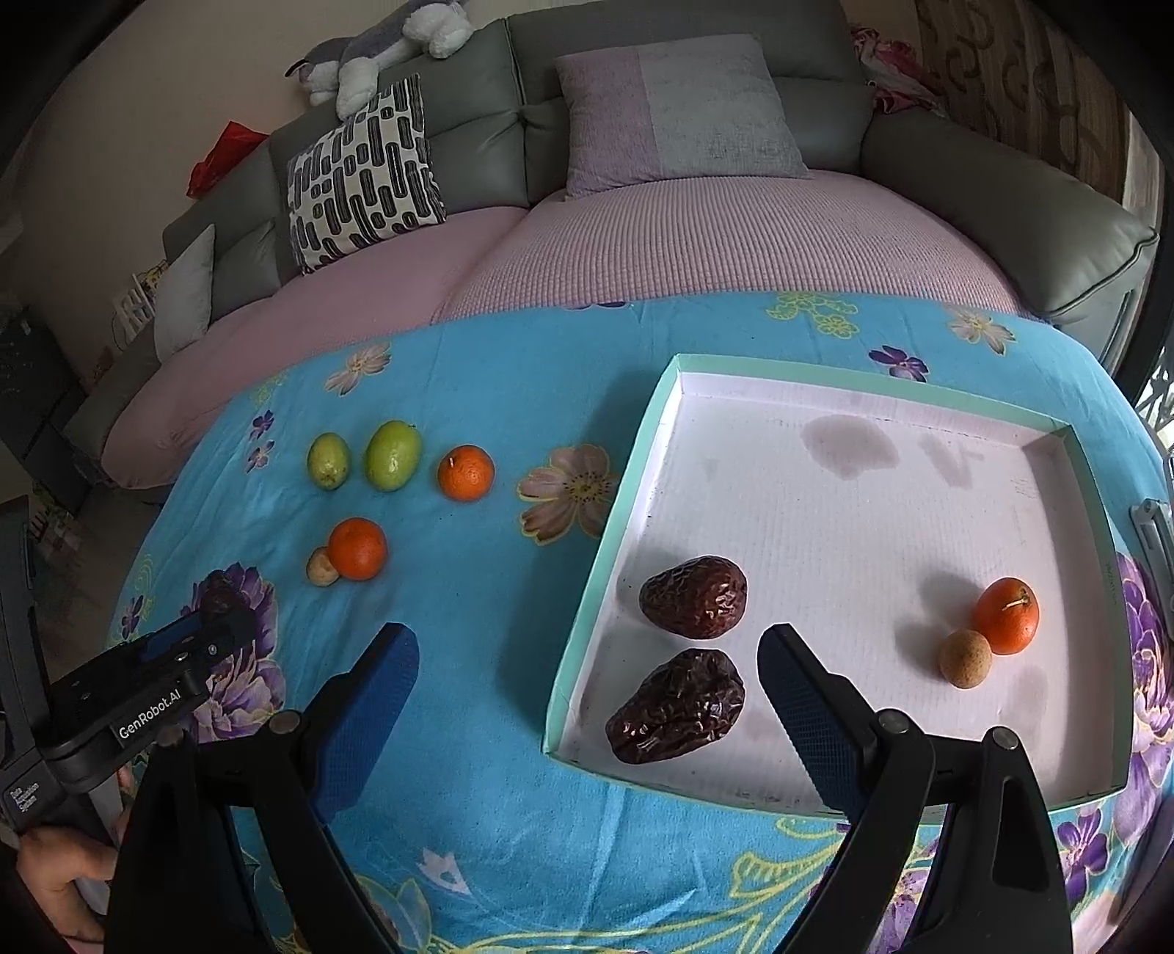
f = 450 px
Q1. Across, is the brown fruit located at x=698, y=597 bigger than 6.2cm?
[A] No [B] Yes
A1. A

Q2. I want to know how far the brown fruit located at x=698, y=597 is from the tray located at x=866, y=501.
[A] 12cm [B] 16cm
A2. A

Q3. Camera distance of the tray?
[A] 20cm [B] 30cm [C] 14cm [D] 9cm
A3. A

